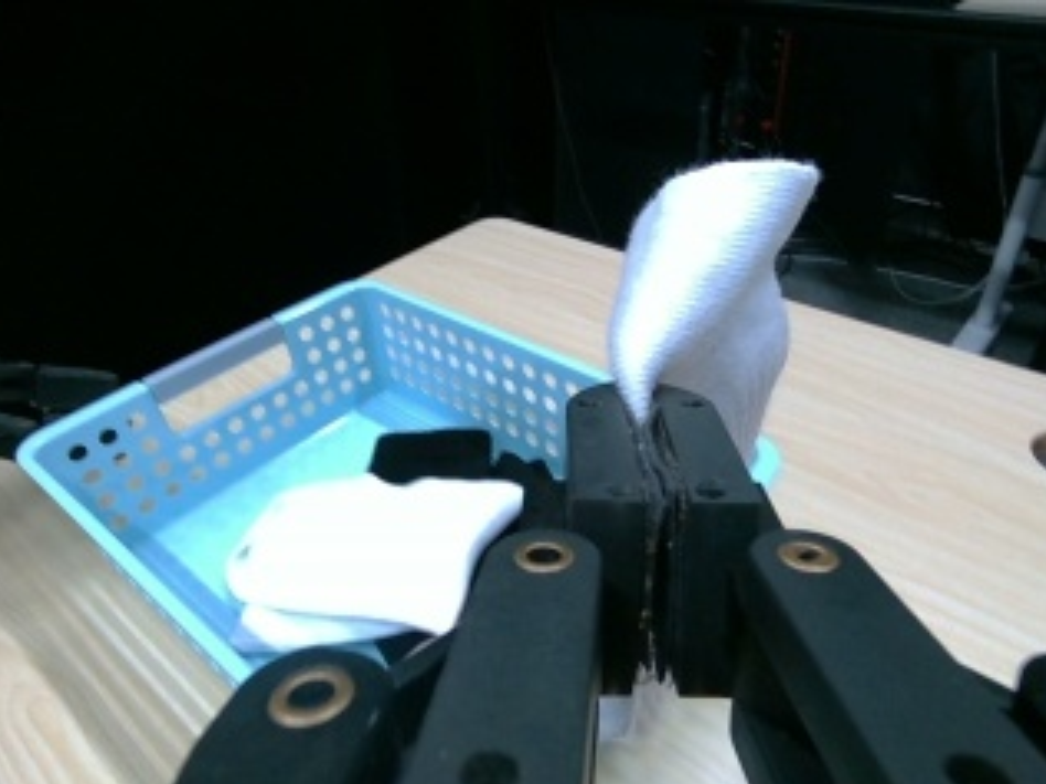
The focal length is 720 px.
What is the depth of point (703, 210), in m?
0.116
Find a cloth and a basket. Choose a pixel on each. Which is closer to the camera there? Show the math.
Cloth: pixel (696, 335), depth ≈ 12.0 cm
Basket: pixel (167, 468), depth ≈ 38.7 cm
Comparison: 12.0 < 38.7
Answer: cloth
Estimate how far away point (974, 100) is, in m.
1.689
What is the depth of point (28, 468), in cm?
31.9
